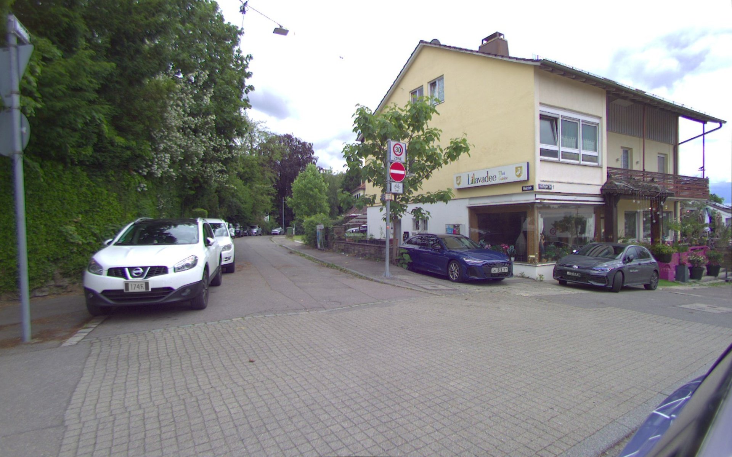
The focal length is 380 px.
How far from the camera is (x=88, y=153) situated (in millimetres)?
8056

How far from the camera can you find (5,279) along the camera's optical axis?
692 cm

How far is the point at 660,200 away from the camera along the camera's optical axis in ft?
55.1

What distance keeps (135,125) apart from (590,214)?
51.7 feet

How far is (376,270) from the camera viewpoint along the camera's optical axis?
12036mm

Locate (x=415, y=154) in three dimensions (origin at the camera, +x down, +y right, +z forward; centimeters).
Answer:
(-263, 214, 1479)

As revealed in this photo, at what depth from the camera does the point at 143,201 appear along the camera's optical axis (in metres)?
10.6

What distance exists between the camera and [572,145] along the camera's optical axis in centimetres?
1394

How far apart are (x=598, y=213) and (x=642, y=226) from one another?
6.57 m

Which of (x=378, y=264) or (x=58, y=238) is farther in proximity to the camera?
(x=378, y=264)

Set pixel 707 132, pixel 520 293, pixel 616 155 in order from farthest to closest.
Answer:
pixel 707 132 → pixel 616 155 → pixel 520 293

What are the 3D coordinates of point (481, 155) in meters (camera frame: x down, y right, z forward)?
(-2.59, 4.72, 14.84)

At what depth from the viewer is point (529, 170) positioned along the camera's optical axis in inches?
507

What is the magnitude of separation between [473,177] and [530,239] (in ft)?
10.6

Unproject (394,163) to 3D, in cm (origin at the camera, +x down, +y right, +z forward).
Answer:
(-177, 100, 1138)

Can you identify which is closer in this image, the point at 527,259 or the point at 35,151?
the point at 35,151

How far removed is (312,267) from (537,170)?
8.36 meters

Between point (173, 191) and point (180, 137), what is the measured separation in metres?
1.85

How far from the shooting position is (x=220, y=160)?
15.5 metres

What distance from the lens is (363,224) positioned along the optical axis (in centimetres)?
2668

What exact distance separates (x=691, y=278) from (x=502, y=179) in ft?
33.2

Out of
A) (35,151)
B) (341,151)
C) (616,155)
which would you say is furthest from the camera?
(616,155)

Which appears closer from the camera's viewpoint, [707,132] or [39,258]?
[39,258]
